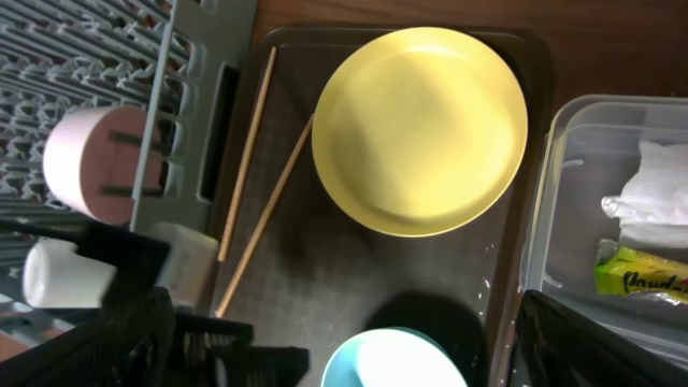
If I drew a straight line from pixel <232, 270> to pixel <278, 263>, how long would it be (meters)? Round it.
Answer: Approx. 0.06 meters
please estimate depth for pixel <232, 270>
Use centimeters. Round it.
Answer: Approx. 38 centimeters
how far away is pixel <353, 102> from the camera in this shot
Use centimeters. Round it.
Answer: Approx. 35 centimeters
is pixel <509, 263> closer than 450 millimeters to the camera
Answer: Yes
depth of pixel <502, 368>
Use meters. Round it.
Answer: Approx. 0.28 meters
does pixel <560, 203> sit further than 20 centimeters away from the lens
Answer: Yes
